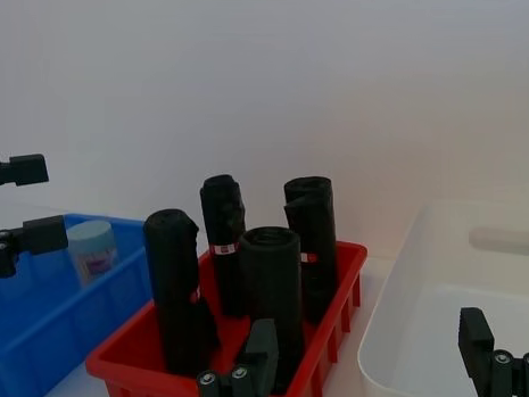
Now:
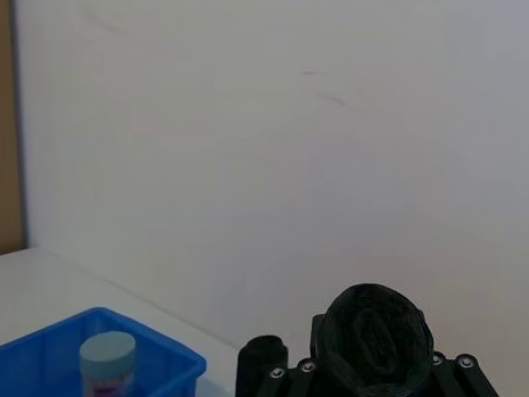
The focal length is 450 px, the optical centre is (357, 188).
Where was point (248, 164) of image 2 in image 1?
[167, 64]
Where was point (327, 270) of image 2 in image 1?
[257, 138]
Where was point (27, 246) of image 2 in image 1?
out of view
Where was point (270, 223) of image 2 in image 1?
[200, 112]
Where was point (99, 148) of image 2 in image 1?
[17, 86]
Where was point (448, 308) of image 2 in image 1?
[358, 141]
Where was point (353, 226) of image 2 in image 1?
[270, 95]
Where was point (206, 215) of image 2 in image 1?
[141, 121]
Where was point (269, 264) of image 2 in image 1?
[207, 149]
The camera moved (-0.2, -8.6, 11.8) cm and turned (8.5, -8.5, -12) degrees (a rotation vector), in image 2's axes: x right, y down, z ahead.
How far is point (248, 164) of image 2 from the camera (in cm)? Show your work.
Same point in image 1: (167, 64)
Lens distortion: small
With the camera's turn undone = (167, 64) rotated by (-8.5, 8.5, 12) degrees = (266, 110)
Parallax in y = 110 - 164 = -54 px
Pixels from centre = 110 - 188 = -78 px
Depth = (focal length * move down - pixels from centre * move ahead) / parallax = (450 * (-8.6) - (-78) * 11.8) / (-54) = (-3870 - (-920.4)) / (-54) = -2949.6 / (-54) = 54.6 cm
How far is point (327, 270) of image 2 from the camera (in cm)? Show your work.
Same point in image 1: (257, 138)
Lens distortion: small
With the camera's turn undone = (257, 138) rotated by (-8.5, 8.5, 12) degrees = (331, 193)
Parallax in y = 193 - 270 = -77 px
Pixels from centre = 193 - 188 = 5 px
Depth = (focal length * move down - pixels from centre * move ahead) / parallax = (450 * (-8.6) - 5 * 11.8) / (-77) = (-3870 - 59) / (-77) = -3929 / (-77) = 51.0 cm
